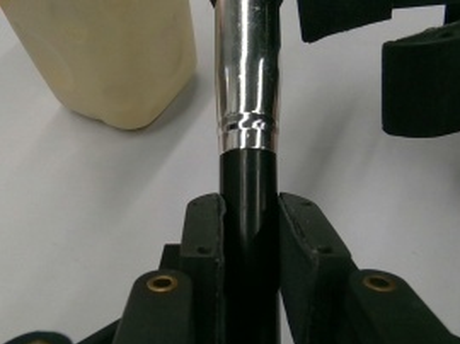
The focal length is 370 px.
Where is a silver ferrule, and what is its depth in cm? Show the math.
Location: (247, 17)
Edges: (217, 76), (278, 76)
Apparent size = 278 - 217 = 61 px
True size: about 1.5 cm
Depth = focal length * true size / apparent size = 370 * 1.5 / 61 = 9.1 cm
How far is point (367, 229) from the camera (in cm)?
18.9
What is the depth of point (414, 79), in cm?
8.1
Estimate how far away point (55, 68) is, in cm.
21.0
